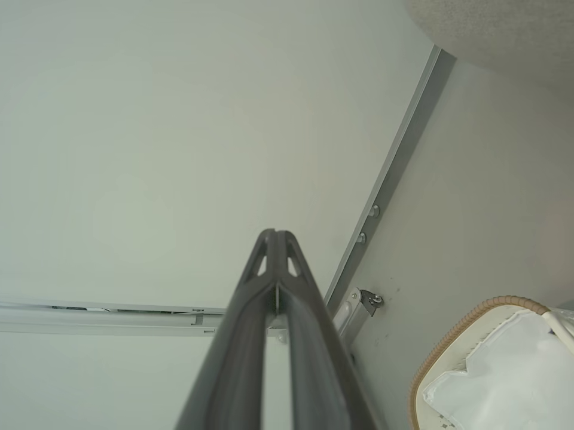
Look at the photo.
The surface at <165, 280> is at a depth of 33.0 inches.
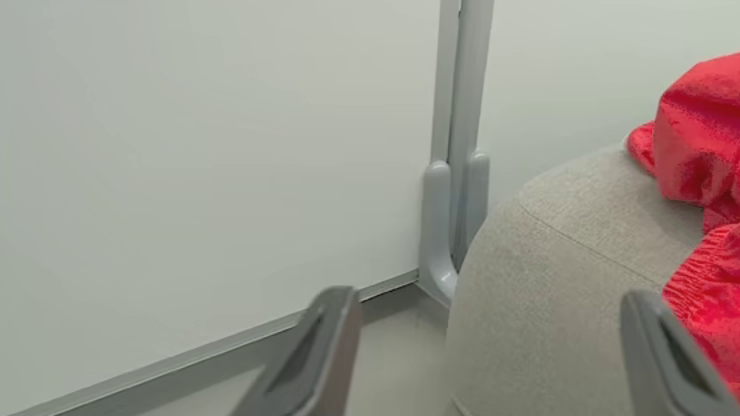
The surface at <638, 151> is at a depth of 21.9 inches.
